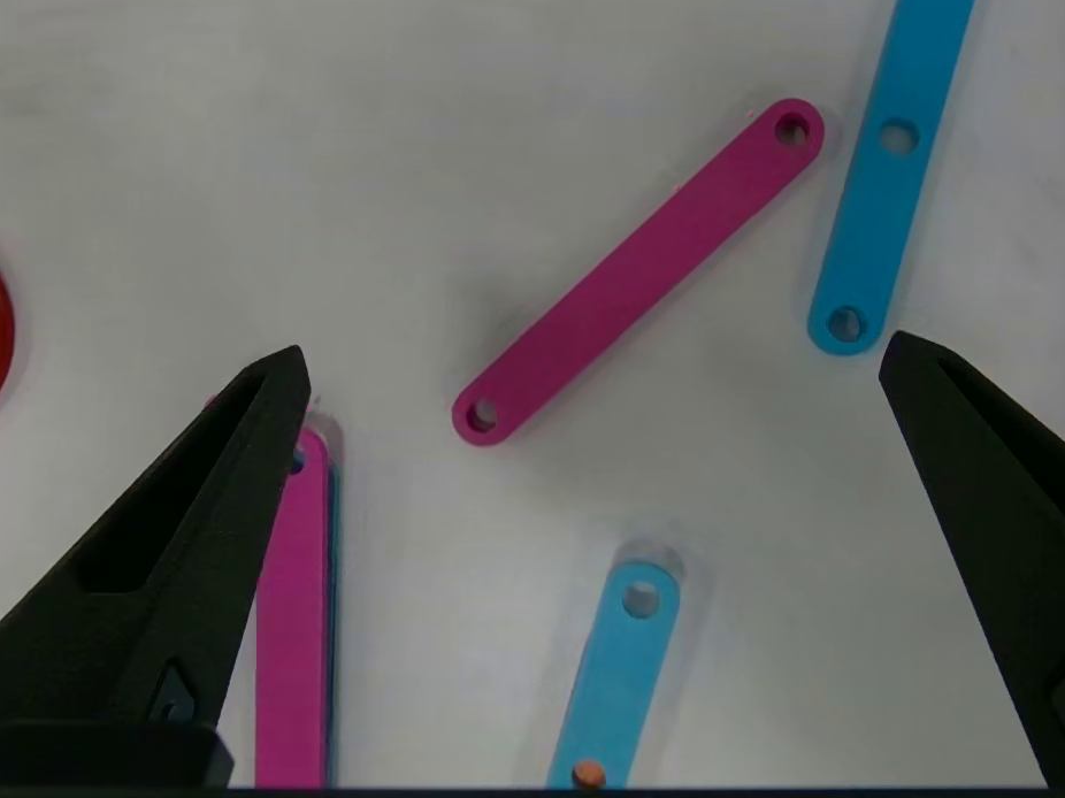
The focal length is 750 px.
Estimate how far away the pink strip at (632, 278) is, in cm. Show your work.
True size ~ 12.8 cm
Endpoints: (462, 436), (816, 110)
Size in pixels = sqrt((816 - 462)**2 + (436 - 110)**2) = 481 px
Depth = focal length * true size / size in pixels = 750 * 12.8 / 481 = 20.0 cm
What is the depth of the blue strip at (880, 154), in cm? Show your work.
True size ~ 1.9 cm
Endpoints: (856, 148), (926, 167)
Size in pixels = sqrt((926 - 856)**2 + (167 - 148)**2) = 73 px
Depth = focal length * true size / size in pixels = 750 * 1.9 / 73 = 19.5 cm
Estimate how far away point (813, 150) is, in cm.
19.8
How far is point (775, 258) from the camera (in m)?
0.204
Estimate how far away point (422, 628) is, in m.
0.215
